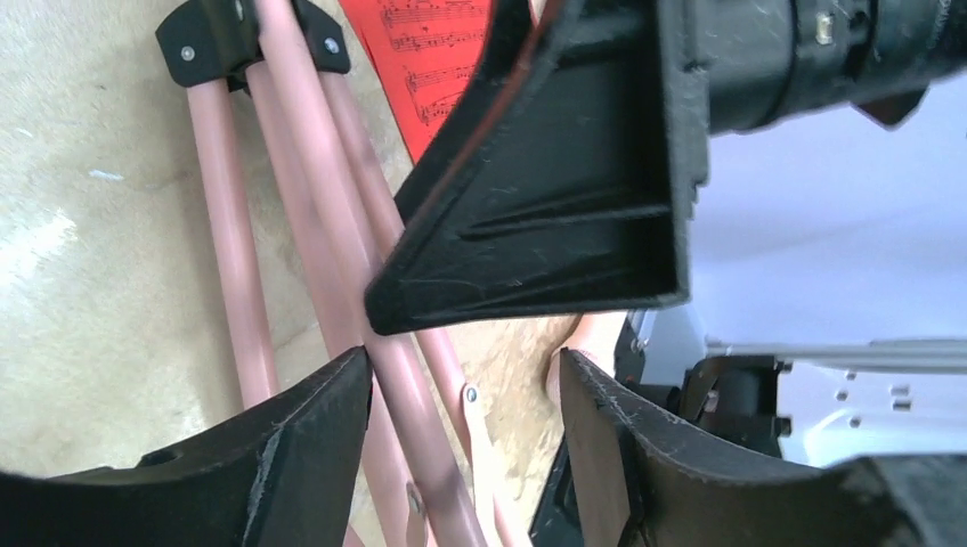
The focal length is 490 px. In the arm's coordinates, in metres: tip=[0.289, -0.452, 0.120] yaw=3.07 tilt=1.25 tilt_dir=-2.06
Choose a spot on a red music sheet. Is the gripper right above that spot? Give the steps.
Red music sheet: at (421, 34)
Going straight down, the gripper lands at: (281, 363)
Error right in the picture: about 0.067 m
Error up in the picture: about 0.202 m
Picture right, in the arm's axes = (cos(yaw), sin(yaw)) = (cos(3.07), sin(3.07)) = (-0.997, 0.072)
Picture up, in the arm's axes = (-sin(yaw), cos(yaw)) = (-0.072, -0.997)
Move = error right * picture right + error up * picture up = 0.067 * (-0.997, 0.072) + 0.202 * (-0.072, -0.997) = (-0.081, -0.197) m
Goal = tip + move = (0.289, -0.452) + (-0.081, -0.197) = (0.208, -0.649) m
Distance to move = sqrt((-0.081)^2 + (-0.197)^2) = 0.213 m
Lined up (within 0.02 m)? 0.213 >= 0.02, so no
